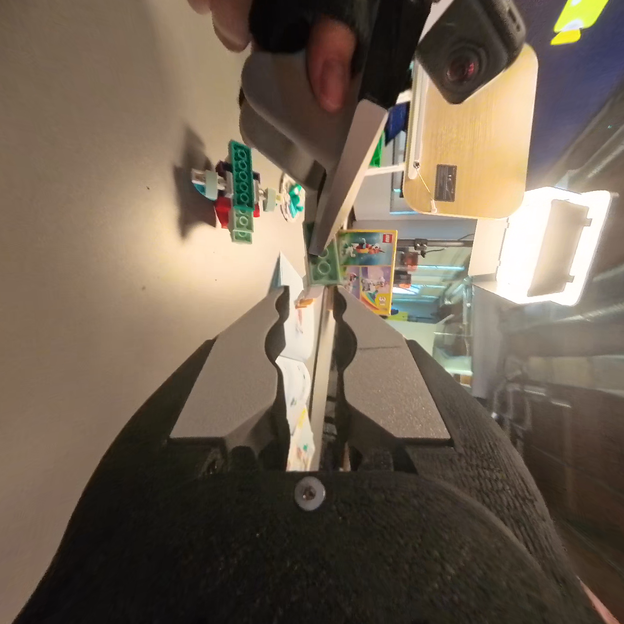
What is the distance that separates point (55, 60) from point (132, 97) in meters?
0.04

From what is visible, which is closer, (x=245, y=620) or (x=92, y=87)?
(x=245, y=620)

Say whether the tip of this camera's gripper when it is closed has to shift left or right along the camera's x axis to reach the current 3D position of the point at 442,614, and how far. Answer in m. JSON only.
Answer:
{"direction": "right", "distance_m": 0.019}

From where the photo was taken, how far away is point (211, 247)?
0.21 metres

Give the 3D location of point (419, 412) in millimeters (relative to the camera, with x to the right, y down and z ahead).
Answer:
(28, 27, 69)

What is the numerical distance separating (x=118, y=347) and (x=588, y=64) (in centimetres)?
206.3

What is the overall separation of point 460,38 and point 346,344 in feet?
0.63

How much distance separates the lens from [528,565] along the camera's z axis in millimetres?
42

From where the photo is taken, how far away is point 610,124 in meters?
1.32

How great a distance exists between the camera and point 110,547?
0.04 meters

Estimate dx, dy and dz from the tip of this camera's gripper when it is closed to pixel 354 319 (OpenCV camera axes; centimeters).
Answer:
(1.8, 1.7, -4.7)

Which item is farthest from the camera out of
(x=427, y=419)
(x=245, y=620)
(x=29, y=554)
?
(x=29, y=554)

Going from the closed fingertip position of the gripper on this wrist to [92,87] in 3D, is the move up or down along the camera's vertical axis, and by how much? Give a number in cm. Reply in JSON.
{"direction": "up", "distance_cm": 8.9}

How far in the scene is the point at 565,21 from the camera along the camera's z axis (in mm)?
1071

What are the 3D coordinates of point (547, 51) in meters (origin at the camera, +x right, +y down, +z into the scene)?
(1.054, -1.165, 1.171)

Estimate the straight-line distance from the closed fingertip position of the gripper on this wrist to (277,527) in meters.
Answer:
0.12

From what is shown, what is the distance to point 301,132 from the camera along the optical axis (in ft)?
0.36

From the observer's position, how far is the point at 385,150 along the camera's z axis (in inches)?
135.58

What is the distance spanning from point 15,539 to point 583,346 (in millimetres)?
4024

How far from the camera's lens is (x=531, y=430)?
13.043 ft

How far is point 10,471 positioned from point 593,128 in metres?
2.33

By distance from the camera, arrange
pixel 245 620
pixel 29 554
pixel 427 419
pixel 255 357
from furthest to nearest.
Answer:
pixel 29 554 → pixel 255 357 → pixel 427 419 → pixel 245 620

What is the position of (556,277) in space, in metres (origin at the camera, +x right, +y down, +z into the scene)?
(0.466, -0.065, 0.498)

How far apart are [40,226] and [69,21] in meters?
0.09

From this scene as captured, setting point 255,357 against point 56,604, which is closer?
point 56,604

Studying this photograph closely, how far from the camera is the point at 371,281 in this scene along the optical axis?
590 millimetres

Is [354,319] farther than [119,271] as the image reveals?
No
